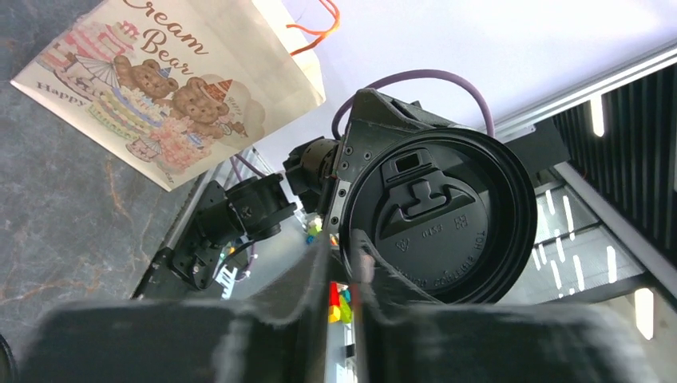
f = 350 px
- Say which is more distant from the camera: the upright lid seen at (447, 223) or pixel (97, 158).
= pixel (97, 158)
- Depth comparison between pixel (152, 164) and pixel (576, 141): which is farther?
= pixel (576, 141)
- What is the distance between the camera and pixel (165, 189) (cm)? Leave out the unit.
= 50.4
- Of the two, pixel (321, 128) and pixel (415, 187), which one is farther back?
= pixel (321, 128)
- How far from the camera would you say pixel (47, 225) is (cm)? Leave out the unit.
= 34.1
